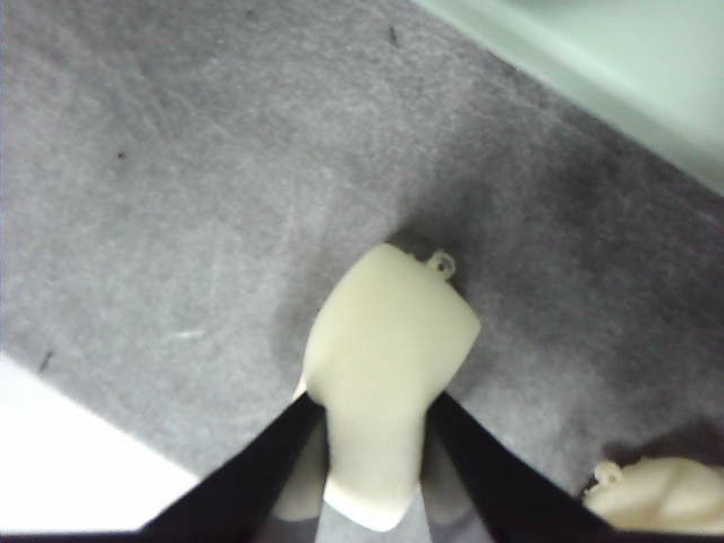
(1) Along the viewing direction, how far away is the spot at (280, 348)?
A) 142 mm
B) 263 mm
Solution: A) 142 mm
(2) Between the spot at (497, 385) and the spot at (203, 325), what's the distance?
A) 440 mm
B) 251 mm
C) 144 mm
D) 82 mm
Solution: D) 82 mm
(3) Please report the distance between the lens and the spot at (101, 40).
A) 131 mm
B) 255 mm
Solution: A) 131 mm
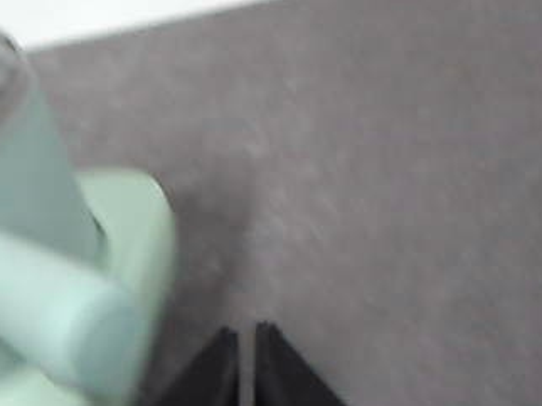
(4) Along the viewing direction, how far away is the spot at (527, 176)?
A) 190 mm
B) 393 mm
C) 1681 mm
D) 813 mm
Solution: B) 393 mm
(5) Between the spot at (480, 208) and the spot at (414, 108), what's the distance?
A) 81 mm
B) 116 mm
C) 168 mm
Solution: B) 116 mm
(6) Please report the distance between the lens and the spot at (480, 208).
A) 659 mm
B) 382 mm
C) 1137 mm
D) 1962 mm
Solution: B) 382 mm
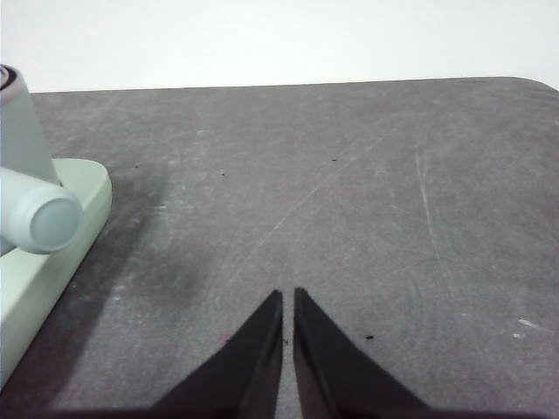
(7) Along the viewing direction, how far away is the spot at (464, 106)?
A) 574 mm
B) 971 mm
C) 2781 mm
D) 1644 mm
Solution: A) 574 mm
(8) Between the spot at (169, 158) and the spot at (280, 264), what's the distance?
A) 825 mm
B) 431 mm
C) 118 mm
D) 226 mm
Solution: D) 226 mm
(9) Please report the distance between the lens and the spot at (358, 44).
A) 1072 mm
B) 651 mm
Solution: B) 651 mm
